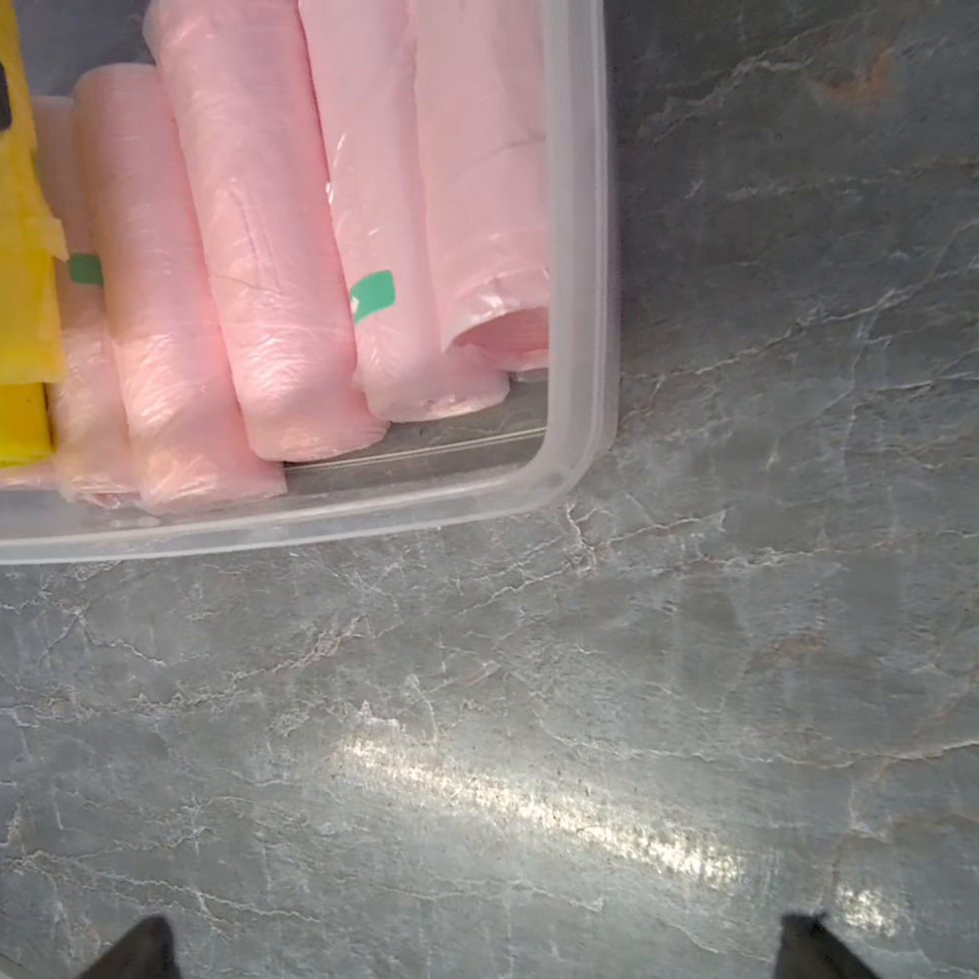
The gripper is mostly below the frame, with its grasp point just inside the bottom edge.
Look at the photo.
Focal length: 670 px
<question>If I wanted my jaws lined up with the pink cylindrical plastic trash-bag roll seen at column 229, row 47, how far would I slide sideways, in metres? Round it. Answer in JSON. Use signs: + is right.</question>
<answer>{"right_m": -0.07}</answer>
<question>Give the straight-line distance between the green label seen at column 375, row 292 and the tool tip. Answer in metres. Round it. Answer in JSON.</question>
<answer>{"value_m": 0.17}</answer>
<question>camera to the pink cylindrical plastic trash-bag roll seen at column 229, row 47 distance pls
Answer in metres. Round it. Answer in JSON.</question>
<answer>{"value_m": 0.20}</answer>
